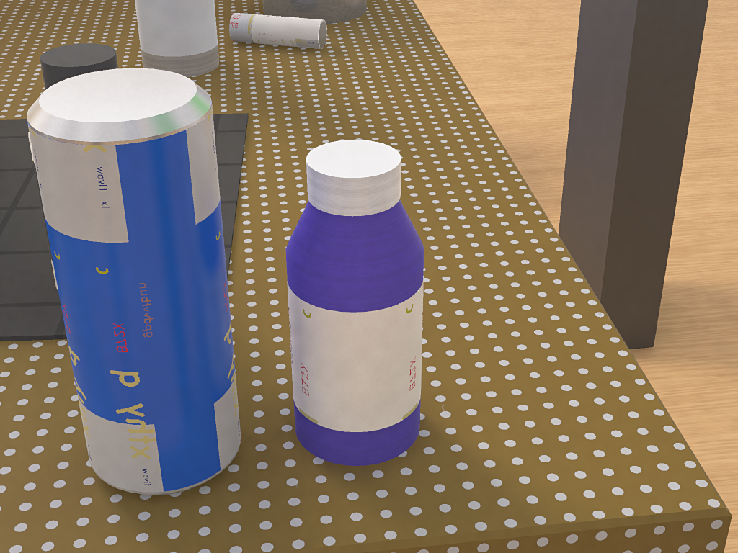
Is the can near 140,273 more distant from the camera than 0.5 m?
[A] Yes
[B] No
B
How far is the battery near 278,30 from where the picture was taken?
[A] 0.758 m
[B] 0.435 m
A
Looking at this photo, would you say point 597,336 is nearer to the camera than the bottle near 355,307?
[A] Yes
[B] No
B
What's the distance from my viewpoint to point 242,21?
[A] 0.529 m
[B] 0.765 m
B
What's the distance from my viewpoint to point 525,299?
[A] 0.910 m
[B] 0.230 m
[C] 0.116 m
[D] 0.458 m
D
Is point 362,417 in front of point 556,50, as seen from the camera?
[A] Yes
[B] No
A
Give me the range from the camera to point 206,412.
[A] 0.337 m
[B] 0.517 m
A
